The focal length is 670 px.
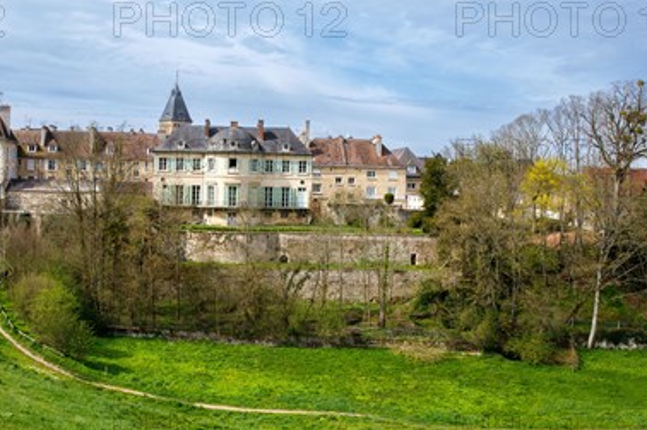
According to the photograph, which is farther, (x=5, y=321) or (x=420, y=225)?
(x=420, y=225)

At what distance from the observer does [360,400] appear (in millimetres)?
24558

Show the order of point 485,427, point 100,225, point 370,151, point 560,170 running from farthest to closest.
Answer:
point 370,151, point 560,170, point 100,225, point 485,427

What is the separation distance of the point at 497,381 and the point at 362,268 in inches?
584

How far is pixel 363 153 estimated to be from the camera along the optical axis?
7282cm

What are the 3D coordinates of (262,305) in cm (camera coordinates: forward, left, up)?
(3436, 315, -467)

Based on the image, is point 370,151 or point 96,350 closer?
point 96,350

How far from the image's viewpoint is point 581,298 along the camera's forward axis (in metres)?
34.6

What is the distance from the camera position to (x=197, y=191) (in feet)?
182

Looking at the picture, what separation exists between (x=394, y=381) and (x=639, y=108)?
941 inches

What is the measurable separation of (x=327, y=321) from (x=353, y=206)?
2130 centimetres

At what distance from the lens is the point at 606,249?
33784 mm

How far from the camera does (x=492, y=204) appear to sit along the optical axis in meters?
35.0

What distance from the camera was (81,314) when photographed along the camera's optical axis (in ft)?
102

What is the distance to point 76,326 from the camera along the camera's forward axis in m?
27.2

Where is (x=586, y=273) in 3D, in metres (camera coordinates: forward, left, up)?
(37.92, -14.43, -3.20)

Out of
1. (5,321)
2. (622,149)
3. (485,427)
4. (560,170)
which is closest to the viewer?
(485,427)

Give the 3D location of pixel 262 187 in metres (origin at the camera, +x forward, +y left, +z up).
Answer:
(56.31, 5.18, 2.32)

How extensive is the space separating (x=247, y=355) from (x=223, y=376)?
3952 millimetres

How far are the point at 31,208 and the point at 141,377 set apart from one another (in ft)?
113

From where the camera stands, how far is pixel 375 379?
90.9ft

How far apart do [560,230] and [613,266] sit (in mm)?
9376

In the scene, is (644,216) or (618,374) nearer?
(618,374)
